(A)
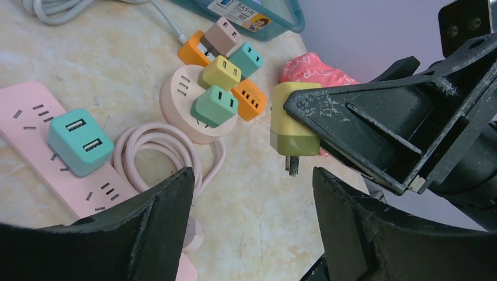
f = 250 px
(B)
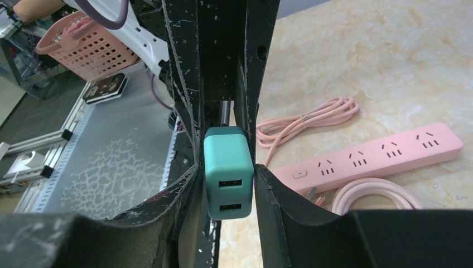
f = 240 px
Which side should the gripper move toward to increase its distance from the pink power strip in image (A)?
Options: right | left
right
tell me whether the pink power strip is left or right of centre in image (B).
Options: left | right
right
